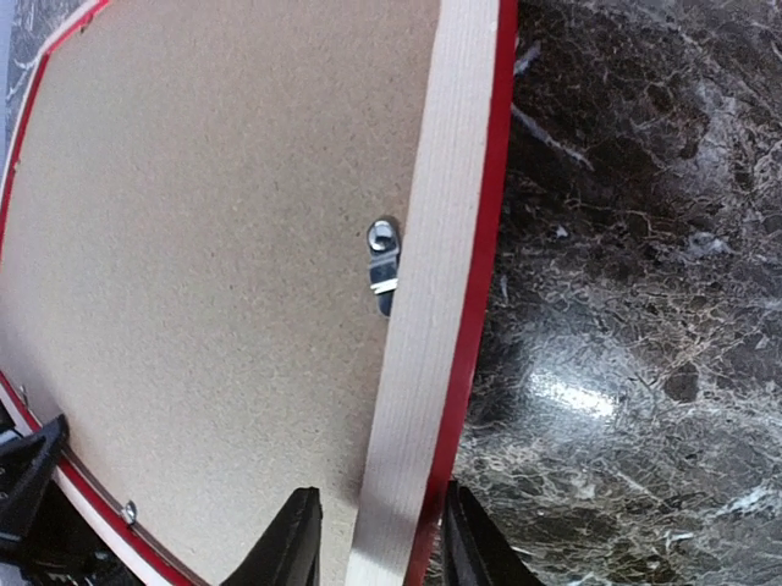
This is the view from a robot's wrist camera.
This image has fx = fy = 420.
What's the depth to the small metal clip at x=384, y=241? No need to be exact.
Answer: 112 mm
What left-right and up-down translation of the end effector aligns it with the small metal clip at x=384, y=241, leaving depth alone? No need to be exact.
Answer: 1 mm right and 52 mm up
